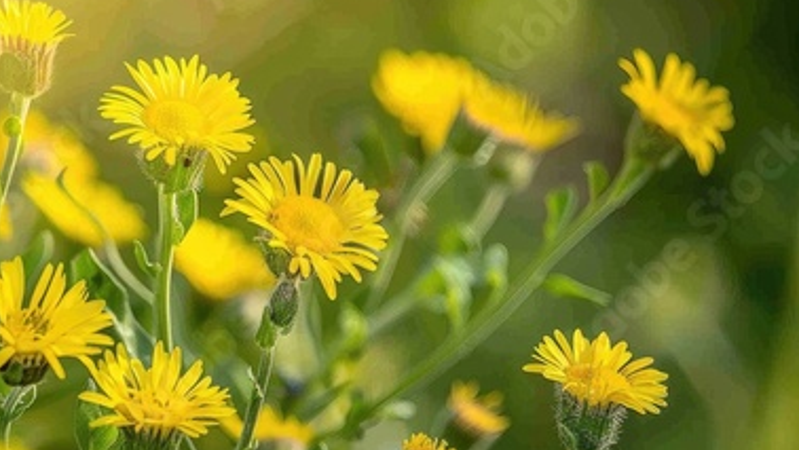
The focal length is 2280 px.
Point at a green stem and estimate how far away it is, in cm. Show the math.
Position in the image: (514, 292)
Endpoints: (354, 429), (647, 167)
Apparent size = sqrt((647 - 354)^2 + (429 - 167)^2) = 393 px
Real size ≈ 8.6 cm
Distance from the camera = focal length * real size / apparent size = 2280 * 8.6 / 393 = 49.9 cm
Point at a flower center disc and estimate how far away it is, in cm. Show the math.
Position in the image: (309, 222)
Endpoints: (273, 208), (341, 239)
Apparent size = sqrt((341 - 273)^2 + (239 - 208)^2) = 75 px
Real size ≈ 1.4 cm
Distance from the camera = focal length * real size / apparent size = 2280 * 1.4 / 75 = 42.6 cm
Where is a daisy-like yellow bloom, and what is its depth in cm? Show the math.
Position in the image: (313, 218)
Endpoints: (235, 180), (377, 258)
Apparent size = sqrt((377 - 235)^2 + (258 - 180)^2) = 162 px
Real size ≈ 3.0 cm
Distance from the camera = focal length * real size / apparent size = 2280 * 3.0 / 162 = 42.2 cm
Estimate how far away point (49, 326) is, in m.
0.400
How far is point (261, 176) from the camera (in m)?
0.417
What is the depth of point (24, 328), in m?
0.399
